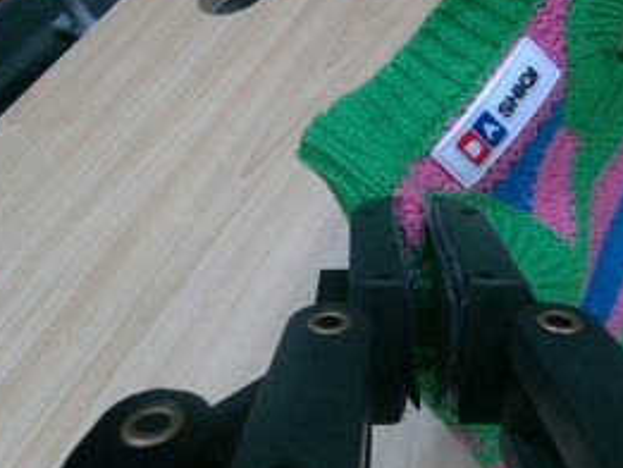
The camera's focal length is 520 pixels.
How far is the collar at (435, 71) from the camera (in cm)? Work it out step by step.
True size ~ 2.0 cm
Endpoints: (408, 43), (466, 103)
Size in the image = sqrt((466 - 408)**2 + (103 - 43)**2) = 83 px
Distance = focal length * true size / size in the image = 520 * 2.0 / 83 = 12.5 cm
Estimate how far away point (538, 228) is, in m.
0.130
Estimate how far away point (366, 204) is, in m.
0.103
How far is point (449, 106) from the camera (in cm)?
11.6
